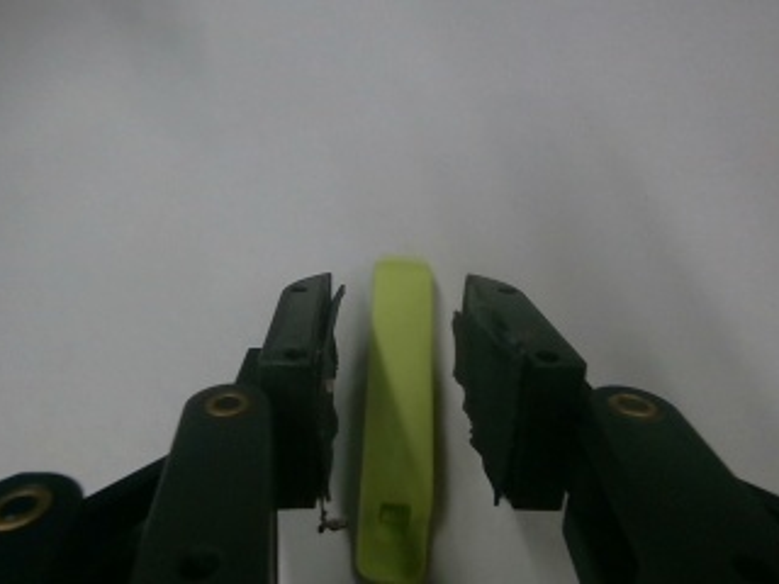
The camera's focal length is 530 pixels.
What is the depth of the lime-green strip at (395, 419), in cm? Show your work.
Actual size ≈ 1.3 cm
Opposite edges: (367, 418), (432, 422)
Apparent size = sqrt((432 - 367)^2 + (422 - 418)^2) = 65 px
Depth = focal length * actual size / apparent size = 530 * 1.3 / 65 = 10.6 cm
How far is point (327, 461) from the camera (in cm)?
8.0
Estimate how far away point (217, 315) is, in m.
0.13
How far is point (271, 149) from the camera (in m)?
0.15
